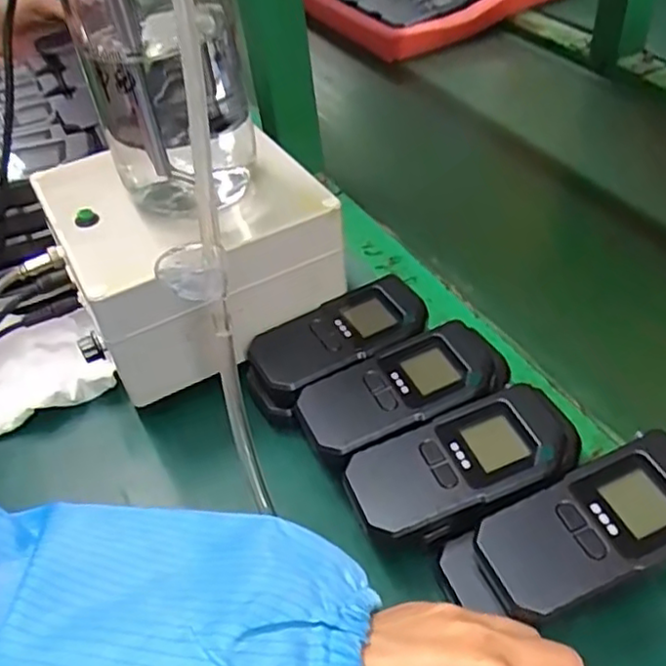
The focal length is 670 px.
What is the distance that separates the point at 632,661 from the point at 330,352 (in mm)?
224

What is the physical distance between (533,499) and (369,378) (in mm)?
115

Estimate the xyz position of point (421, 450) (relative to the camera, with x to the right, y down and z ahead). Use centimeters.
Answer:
(4.7, 6.3, 35.6)

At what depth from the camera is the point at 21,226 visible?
18.89 inches

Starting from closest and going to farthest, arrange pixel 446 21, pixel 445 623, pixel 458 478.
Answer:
pixel 445 623 → pixel 458 478 → pixel 446 21

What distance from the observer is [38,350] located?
0.466m

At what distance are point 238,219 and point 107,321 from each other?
0.097m

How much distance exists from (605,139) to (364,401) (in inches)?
19.73

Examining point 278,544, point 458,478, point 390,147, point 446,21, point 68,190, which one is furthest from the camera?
point 390,147

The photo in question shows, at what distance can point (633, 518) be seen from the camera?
1.037 ft

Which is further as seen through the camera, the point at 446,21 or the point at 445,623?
the point at 446,21

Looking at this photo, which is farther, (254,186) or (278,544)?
(254,186)

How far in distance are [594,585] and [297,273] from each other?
23.8 centimetres

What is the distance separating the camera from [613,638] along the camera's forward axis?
32.1 cm

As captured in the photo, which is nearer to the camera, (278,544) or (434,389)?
(278,544)

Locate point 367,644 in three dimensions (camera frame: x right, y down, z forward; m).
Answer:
(0.014, 0.122, 0.262)

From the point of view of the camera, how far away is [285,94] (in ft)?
1.873

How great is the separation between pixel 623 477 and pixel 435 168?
72.8cm

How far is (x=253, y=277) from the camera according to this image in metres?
0.405

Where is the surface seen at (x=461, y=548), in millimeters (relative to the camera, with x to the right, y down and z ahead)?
(65, 109, 338)

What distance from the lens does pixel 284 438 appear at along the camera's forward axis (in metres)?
0.418

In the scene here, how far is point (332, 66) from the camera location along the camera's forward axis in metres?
0.683

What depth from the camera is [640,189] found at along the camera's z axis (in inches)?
29.23
